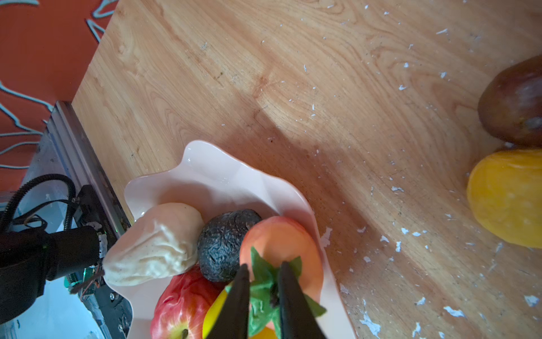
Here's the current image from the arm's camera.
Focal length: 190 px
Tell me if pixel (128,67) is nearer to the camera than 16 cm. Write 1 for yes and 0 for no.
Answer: 0
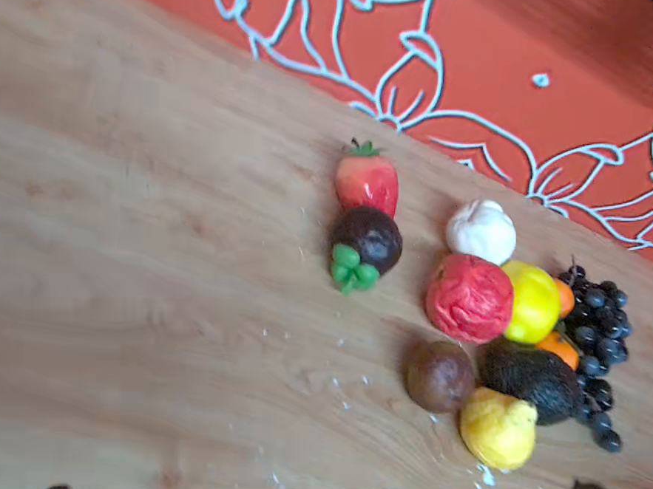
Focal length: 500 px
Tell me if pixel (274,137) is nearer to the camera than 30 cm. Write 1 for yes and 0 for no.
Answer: 0
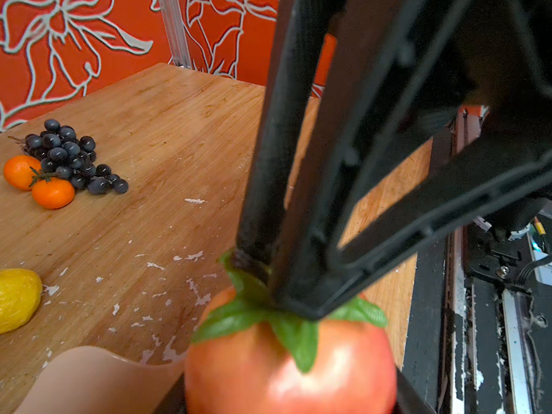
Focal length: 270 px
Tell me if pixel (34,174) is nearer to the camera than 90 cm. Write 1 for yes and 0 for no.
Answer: 1
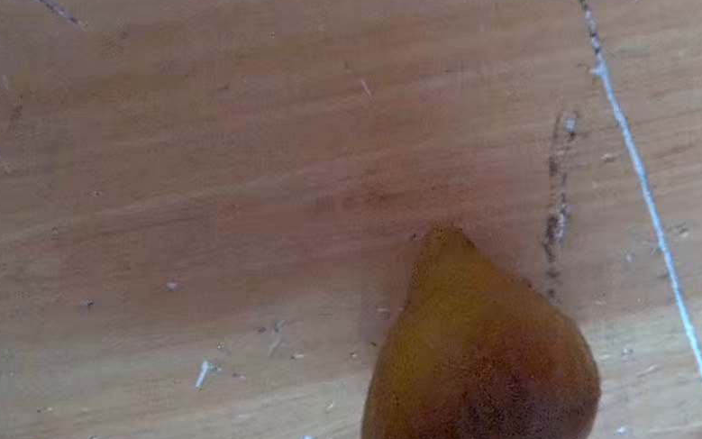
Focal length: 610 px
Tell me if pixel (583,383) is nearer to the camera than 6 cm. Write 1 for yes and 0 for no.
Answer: 0
